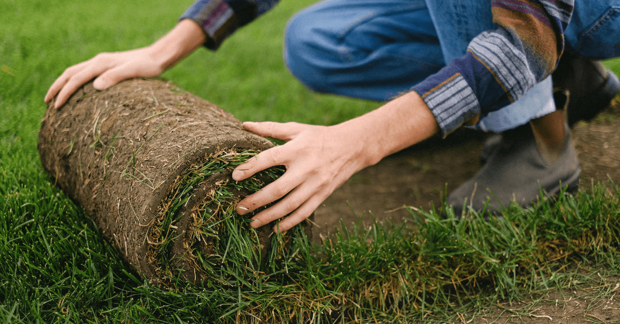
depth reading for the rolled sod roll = 25.0 inches.
